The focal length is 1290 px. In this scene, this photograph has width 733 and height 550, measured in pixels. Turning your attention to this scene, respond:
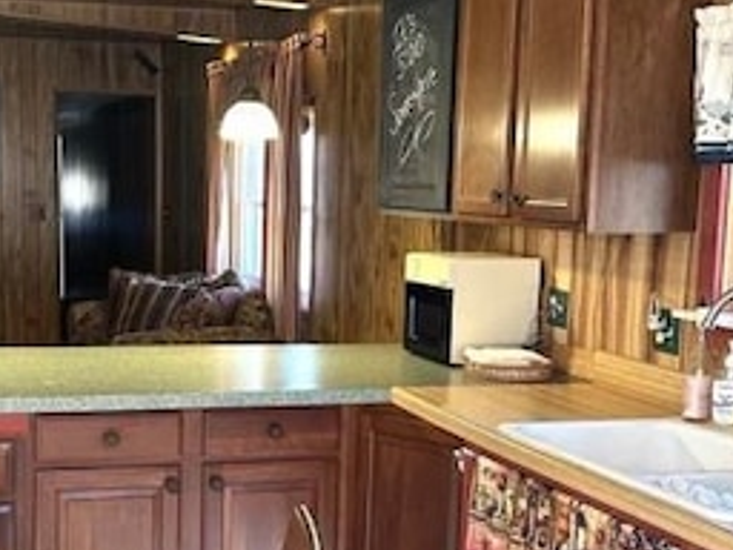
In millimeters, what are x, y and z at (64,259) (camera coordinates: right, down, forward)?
(-2396, -127, 10094)

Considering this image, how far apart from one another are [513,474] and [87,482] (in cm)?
116

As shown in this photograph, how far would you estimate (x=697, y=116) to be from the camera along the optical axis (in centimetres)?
318

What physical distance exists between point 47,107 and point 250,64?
10.9 feet

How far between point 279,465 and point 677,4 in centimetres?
157

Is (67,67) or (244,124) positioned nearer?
(244,124)

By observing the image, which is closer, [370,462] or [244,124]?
[370,462]

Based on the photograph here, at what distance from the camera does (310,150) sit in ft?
19.9

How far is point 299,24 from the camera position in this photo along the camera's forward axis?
6474 mm

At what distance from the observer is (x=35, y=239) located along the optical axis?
1008cm

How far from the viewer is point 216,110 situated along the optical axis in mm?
8302

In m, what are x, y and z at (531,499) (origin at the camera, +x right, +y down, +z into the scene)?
(0.36, 0.50, 2.86)

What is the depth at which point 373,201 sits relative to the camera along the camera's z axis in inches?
208

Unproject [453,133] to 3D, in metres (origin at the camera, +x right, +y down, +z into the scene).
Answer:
(0.26, -0.42, 3.98)

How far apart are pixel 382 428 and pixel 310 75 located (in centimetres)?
281

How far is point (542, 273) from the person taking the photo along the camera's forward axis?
397 cm

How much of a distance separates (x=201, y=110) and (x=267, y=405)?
19.6 ft

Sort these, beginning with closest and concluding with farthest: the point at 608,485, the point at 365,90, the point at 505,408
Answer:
the point at 608,485 < the point at 505,408 < the point at 365,90

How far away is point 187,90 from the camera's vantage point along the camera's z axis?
958 centimetres

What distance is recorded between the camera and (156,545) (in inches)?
136

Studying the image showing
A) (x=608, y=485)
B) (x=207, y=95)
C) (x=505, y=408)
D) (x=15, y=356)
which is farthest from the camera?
(x=207, y=95)

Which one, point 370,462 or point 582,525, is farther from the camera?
point 370,462

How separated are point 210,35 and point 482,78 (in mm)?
4139
